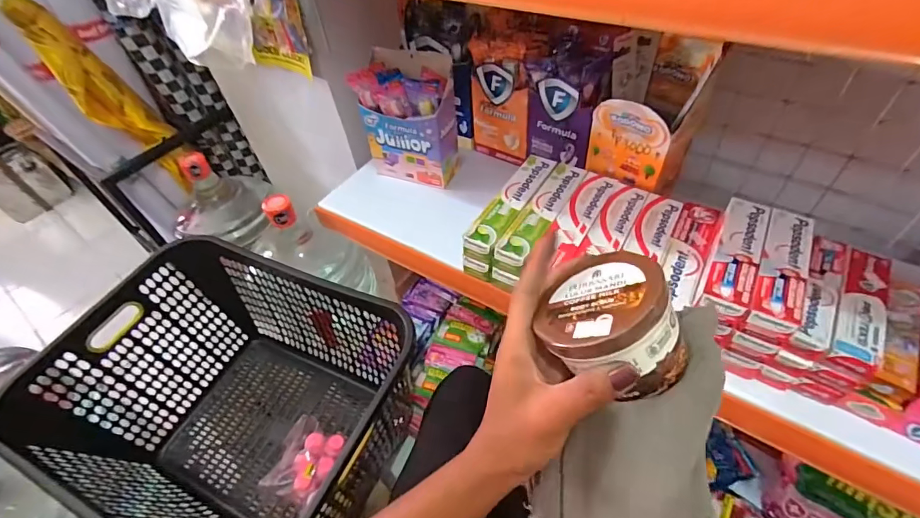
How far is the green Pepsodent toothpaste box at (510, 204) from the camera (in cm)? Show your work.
Endpoints: (538, 157), (465, 252)
Physical size: about 17.1 cm
Size in pixels = sqrt((538 - 465)^2 + (252 - 157)^2) = 120 px
Focal length: about 430 px
Depth = focal length * physical size / size in pixels = 430 * 17.1 / 120 = 61.3 cm
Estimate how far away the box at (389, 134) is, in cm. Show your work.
Endpoints: (404, 50), (404, 180)
Physical size: about 21.3 cm
Size in pixels = 180 - 50 = 130 px
Depth = focal length * physical size / size in pixels = 430 * 21.3 / 130 = 70.5 cm
